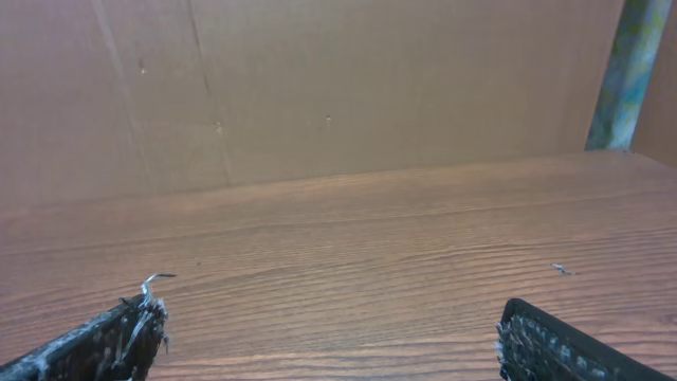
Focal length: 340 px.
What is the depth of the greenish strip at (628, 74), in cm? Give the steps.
Physical size ≈ 7.4 cm
Edge pixels: (607, 68), (649, 81)
Size in pixels = √((649 - 607)² + (81 - 68)²) = 44 px
Distance = focal length × physical size / size in pixels = 340 × 7.4 / 44 = 57.2 cm
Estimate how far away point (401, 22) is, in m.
0.53
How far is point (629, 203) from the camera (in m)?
0.46
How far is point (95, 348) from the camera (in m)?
0.07
